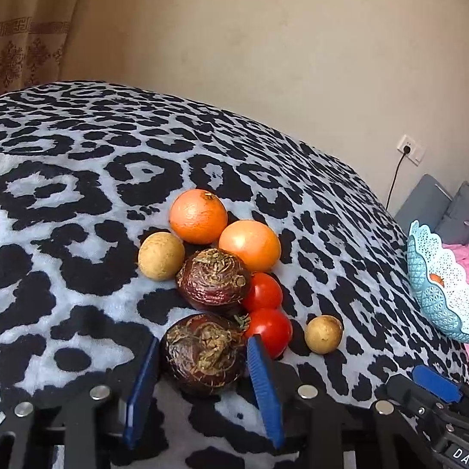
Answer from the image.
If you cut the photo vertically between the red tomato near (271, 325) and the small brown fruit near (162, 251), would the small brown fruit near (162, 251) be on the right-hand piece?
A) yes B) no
B)
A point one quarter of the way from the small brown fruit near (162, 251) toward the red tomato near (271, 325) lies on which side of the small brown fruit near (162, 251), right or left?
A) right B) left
A)
